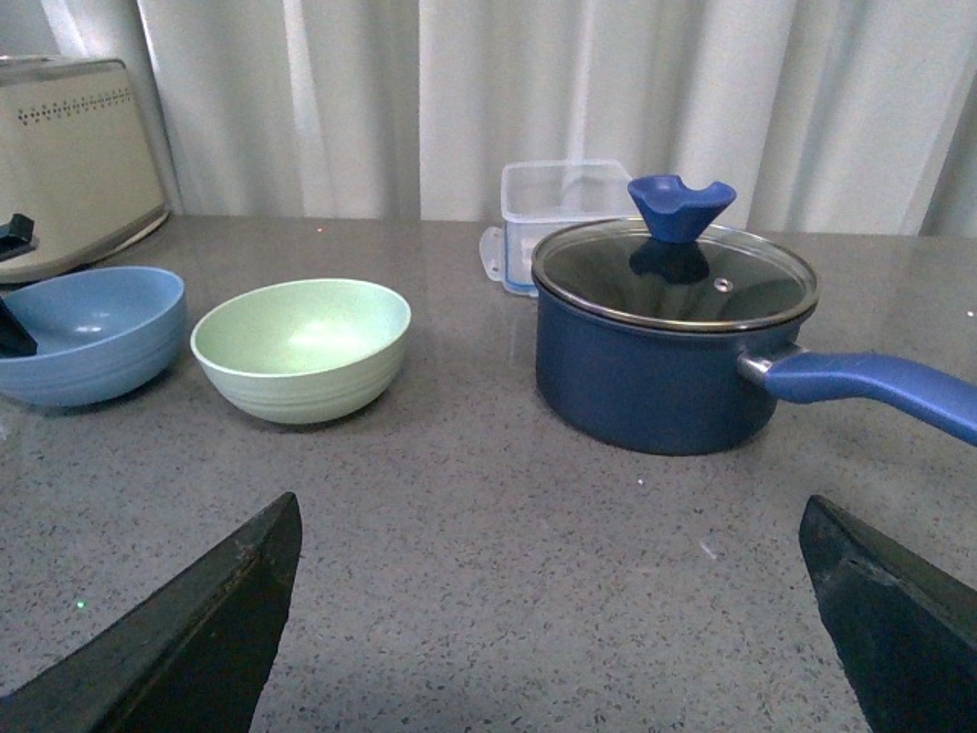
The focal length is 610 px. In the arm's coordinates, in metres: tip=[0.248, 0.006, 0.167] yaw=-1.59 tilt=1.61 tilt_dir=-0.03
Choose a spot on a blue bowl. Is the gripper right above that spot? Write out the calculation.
Blue bowl: pixel (119, 342)
Where the gripper would land: below the picture
Error right in the picture ≈ -0.231 m
Error up in the picture ≈ 0.250 m
Picture right, in the arm's axes = (cos(yaw), sin(yaw)) = (cos(-1.59), sin(-1.59)) = (-0.019, -1.000)
Picture up, in the arm's axes = (-sin(yaw), cos(yaw)) = (1.000, -0.019)
Move = error right × picture right + error up × picture up = -0.231 × (-0.019, -1.000) + 0.250 × (1.000, -0.019) = (0.254, 0.226) m
Target = tip + move = (0.248, 0.006) + (0.254, 0.226) = (0.502, 0.232) m
Distance to move = √(0.254² + 0.226²) = 0.340 m
Lined up (within 0.02 m)? 0.340 ≥ 0.02, so no
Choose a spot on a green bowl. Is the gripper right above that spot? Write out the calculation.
Green bowl: pixel (299, 351)
Where the gripper would land: below the picture
Error right in the picture ≈ -0.145 m
Error up in the picture ≈ 0.308 m
Picture right, in the arm's axes = (cos(yaw), sin(yaw)) = (cos(-1.59), sin(-1.59)) = (-0.019, -1.000)
Picture up, in the arm's axes = (-sin(yaw), cos(yaw)) = (1.000, -0.019)
Move = error right × picture right + error up × picture up = -0.145 × (-0.019, -1.000) + 0.308 × (1.000, -0.019) = (0.311, 0.139) m
Target = tip + move = (0.248, 0.006) + (0.311, 0.139) = (0.559, 0.145) m
Distance to move = √(0.311² + 0.139²) = 0.341 m
Lined up (within 0.02 m)? 0.341 ≥ 0.02, so no
